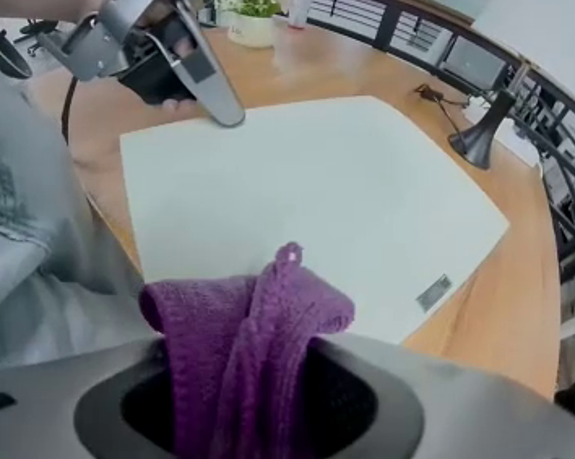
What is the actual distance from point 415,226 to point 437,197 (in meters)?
0.055

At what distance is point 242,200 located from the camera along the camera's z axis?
16.8 cm

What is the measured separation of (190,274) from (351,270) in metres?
0.097

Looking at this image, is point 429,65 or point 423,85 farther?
point 429,65

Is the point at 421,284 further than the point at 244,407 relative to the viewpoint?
Yes

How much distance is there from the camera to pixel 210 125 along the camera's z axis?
0.208 meters

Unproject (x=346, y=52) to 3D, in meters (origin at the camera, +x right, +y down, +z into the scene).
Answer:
(0.197, -0.535, 0.644)

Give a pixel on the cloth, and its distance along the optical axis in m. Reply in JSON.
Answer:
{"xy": [249, 339], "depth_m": 0.090}

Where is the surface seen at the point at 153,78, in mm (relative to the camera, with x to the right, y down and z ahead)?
(-108, -125, 161)

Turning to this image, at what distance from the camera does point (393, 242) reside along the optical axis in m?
0.173

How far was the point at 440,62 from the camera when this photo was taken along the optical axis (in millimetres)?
3854

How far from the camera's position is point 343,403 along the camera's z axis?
81 millimetres

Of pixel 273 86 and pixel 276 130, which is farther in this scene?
pixel 273 86

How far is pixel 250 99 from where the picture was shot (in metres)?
0.361

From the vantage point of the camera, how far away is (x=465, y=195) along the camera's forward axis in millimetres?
226

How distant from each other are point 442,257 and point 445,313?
0.203 feet

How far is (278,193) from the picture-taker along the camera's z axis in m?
0.177

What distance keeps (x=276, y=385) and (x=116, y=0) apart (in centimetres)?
22.6
